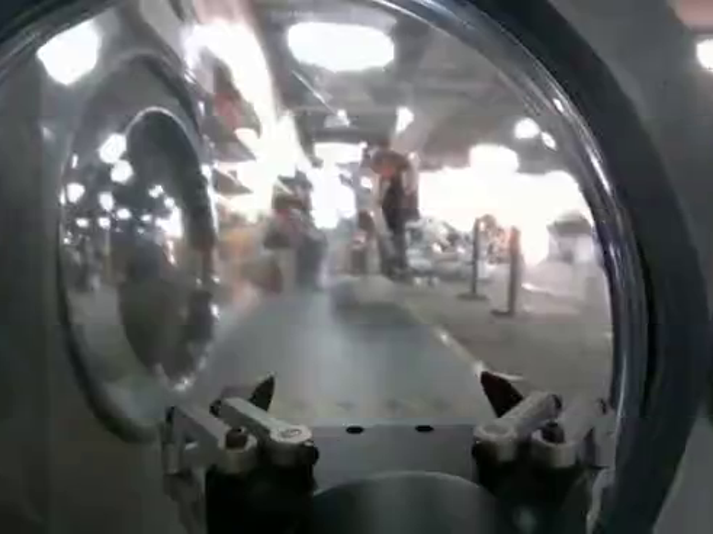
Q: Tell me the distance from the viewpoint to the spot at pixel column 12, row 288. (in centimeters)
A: From the viewpoint of this photo, the spot at pixel column 12, row 288 is 45 cm away.
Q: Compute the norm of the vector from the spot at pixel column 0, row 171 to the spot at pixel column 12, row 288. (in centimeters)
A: The actual distance between the spot at pixel column 0, row 171 and the spot at pixel column 12, row 288 is close to 11 cm.
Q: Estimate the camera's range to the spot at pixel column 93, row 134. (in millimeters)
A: The camera sees the spot at pixel column 93, row 134 at a depth of 553 mm.
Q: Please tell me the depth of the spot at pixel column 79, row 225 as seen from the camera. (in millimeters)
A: The spot at pixel column 79, row 225 lies at roughly 534 mm from the camera.
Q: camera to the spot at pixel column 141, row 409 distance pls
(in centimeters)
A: In this image, the depth of the spot at pixel column 141, row 409 is roughly 62 cm.
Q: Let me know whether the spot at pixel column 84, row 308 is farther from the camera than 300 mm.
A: yes
